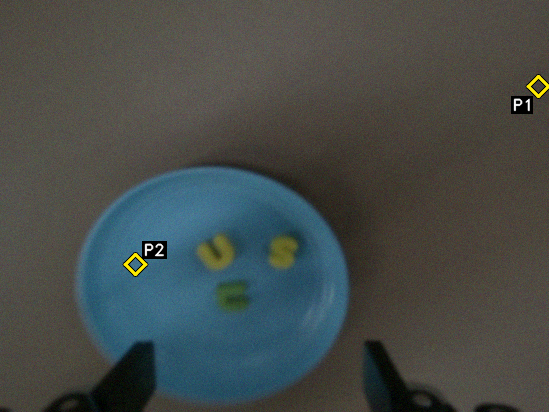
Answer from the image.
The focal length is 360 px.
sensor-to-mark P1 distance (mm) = 252
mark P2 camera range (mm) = 268
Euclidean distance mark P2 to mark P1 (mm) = 324
